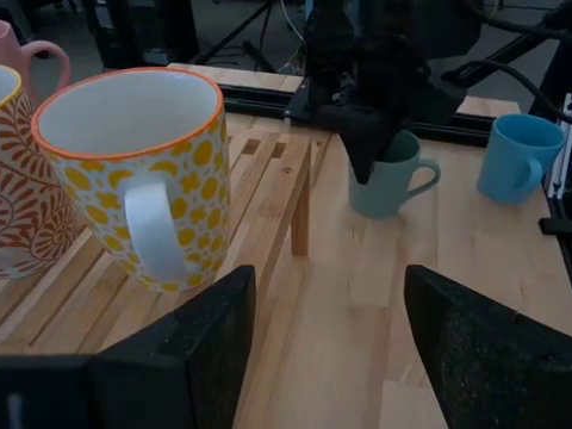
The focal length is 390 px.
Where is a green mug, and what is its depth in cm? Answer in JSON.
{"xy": [390, 182], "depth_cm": 47.1}
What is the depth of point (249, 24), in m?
3.316
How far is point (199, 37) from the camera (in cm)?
311.2
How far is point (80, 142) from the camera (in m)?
0.189
